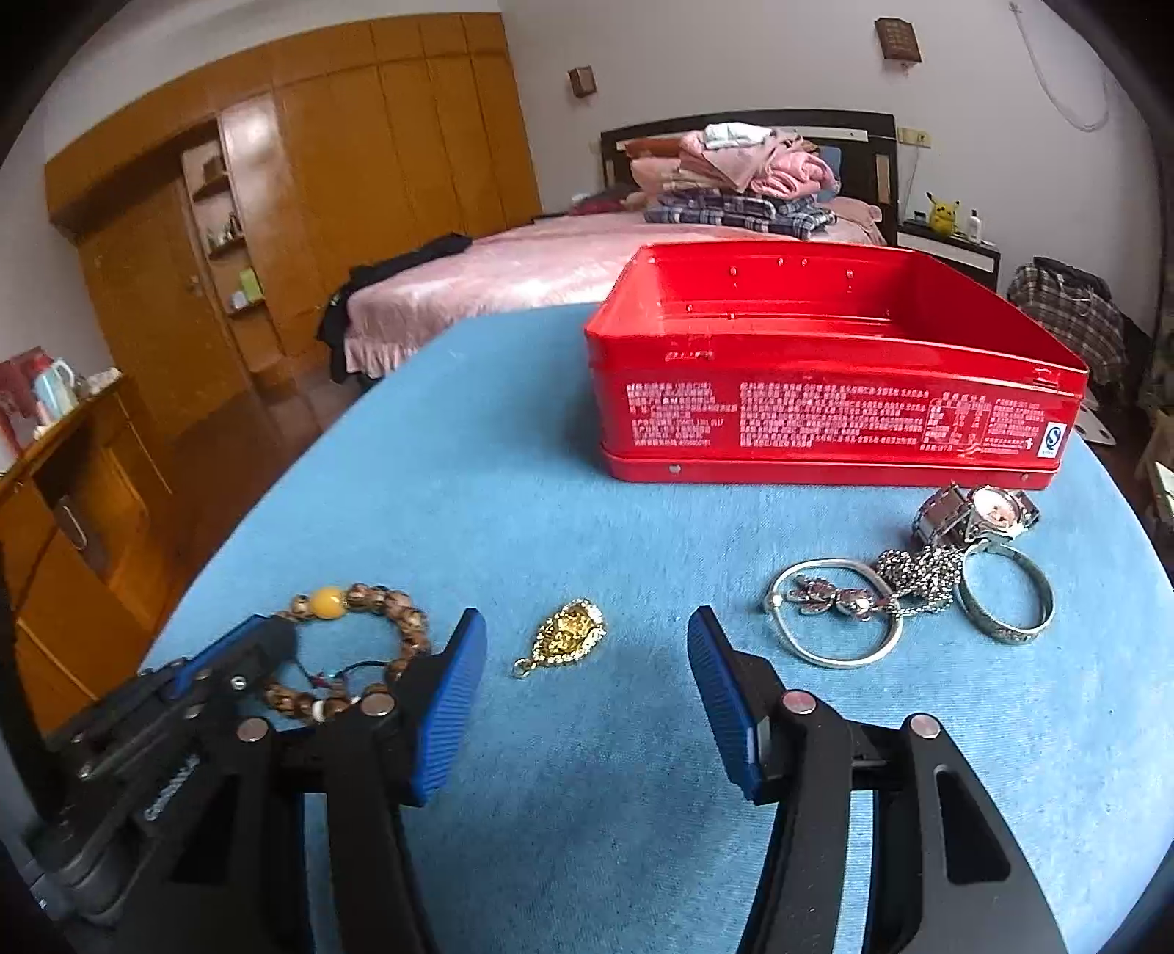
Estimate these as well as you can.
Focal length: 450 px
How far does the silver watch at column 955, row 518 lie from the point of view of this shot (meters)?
Approximately 0.122 meters.
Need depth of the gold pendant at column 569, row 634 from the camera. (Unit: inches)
Approximately 5.5 inches.
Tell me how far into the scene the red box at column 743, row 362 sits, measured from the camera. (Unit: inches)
Approximately 6.0 inches.
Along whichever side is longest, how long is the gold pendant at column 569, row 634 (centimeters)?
Approximately 3.5 centimeters.
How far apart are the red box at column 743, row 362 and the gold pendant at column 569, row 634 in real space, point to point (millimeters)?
Approximately 112 millimeters.
